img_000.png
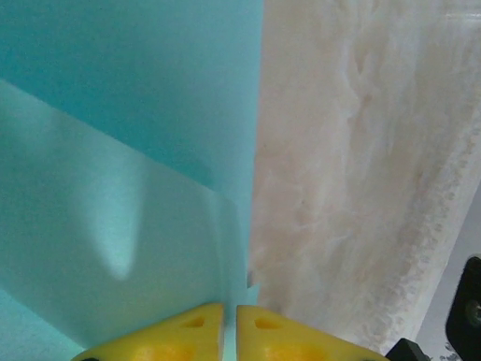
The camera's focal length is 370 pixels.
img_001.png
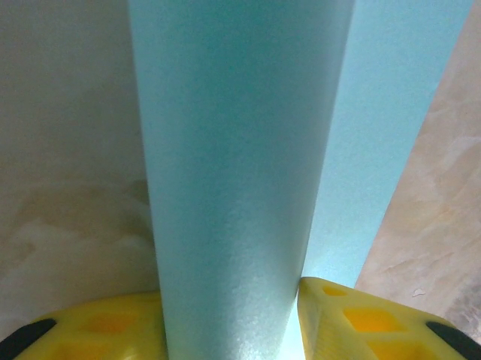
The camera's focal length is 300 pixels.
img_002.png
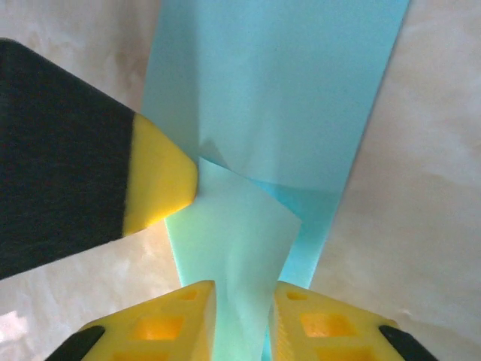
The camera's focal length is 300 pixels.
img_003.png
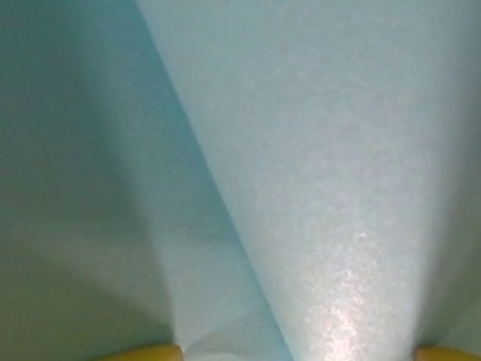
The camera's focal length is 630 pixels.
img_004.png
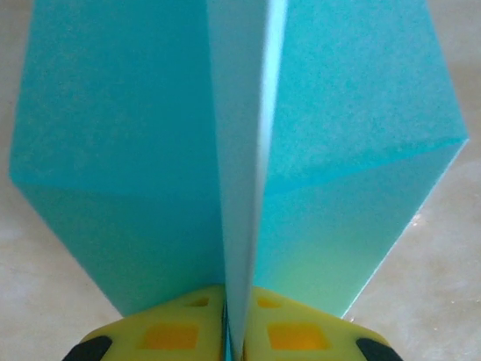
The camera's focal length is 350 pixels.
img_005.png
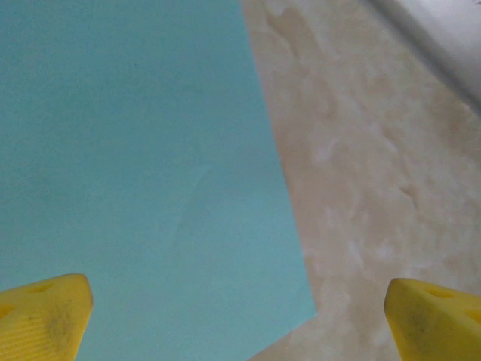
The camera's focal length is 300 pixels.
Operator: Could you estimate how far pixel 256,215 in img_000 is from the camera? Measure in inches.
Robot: 4 inches
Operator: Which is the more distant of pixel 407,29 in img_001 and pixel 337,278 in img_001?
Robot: pixel 337,278 in img_001
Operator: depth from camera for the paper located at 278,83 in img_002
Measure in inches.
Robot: 4 inches
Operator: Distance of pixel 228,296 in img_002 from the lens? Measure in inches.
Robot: 4 inches
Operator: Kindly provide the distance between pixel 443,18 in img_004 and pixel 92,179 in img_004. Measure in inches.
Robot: 3 inches
